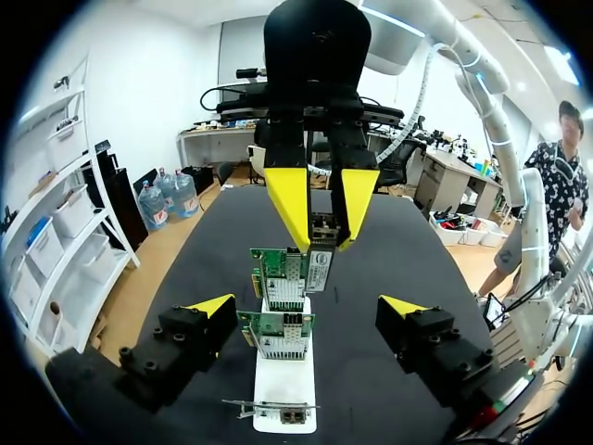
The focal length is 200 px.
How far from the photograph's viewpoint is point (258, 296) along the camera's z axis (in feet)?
0.829

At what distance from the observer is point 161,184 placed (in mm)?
1575

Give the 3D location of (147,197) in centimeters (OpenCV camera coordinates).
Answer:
(-147.6, -26.9, 136.8)

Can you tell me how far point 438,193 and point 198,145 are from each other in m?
3.352

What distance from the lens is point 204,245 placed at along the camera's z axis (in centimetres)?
40.6

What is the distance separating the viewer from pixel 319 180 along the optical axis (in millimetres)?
2412

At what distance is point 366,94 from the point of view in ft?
7.426

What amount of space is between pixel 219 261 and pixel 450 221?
202.6 cm

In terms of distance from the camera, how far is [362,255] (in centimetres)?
41.6

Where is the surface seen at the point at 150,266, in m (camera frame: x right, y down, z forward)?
(-1.257, 0.322, 1.187)

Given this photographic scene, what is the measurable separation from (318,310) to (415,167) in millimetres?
2886

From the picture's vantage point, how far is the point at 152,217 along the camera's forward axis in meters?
1.454

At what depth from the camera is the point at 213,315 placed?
0.244 feet

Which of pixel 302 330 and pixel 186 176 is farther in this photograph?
pixel 186 176

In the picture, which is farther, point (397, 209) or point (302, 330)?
point (397, 209)

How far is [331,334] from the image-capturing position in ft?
0.885

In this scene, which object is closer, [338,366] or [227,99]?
[338,366]

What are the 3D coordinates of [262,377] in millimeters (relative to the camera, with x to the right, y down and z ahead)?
(-58, 203, 200)

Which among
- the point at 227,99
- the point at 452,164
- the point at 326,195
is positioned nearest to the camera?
the point at 326,195

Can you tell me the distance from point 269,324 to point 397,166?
6.568ft

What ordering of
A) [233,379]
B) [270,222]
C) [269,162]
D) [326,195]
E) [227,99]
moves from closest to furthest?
[269,162], [233,379], [270,222], [326,195], [227,99]

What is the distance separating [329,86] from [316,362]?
1.069 feet

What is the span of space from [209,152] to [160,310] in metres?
3.381
